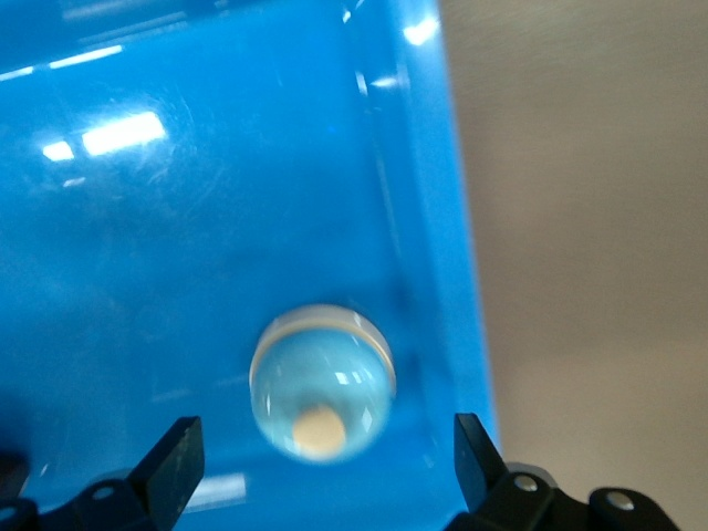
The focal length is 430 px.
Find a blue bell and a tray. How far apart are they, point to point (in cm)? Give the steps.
Blue bell: at (323, 382), depth ≈ 16.2 cm
Tray: at (422, 167), depth ≈ 14.2 cm
Difference in the image plane ≈ 8.4 cm
Depth difference = 16.2 - 14.2 = 2.0 cm
Straight-line distance = sqrt(difference in the image plane^2 + depth difference^2) = sqrt(8.4^2 + 2.0^2) = 8.6 cm
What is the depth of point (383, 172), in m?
0.168
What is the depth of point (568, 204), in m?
0.180
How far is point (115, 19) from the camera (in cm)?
14.7
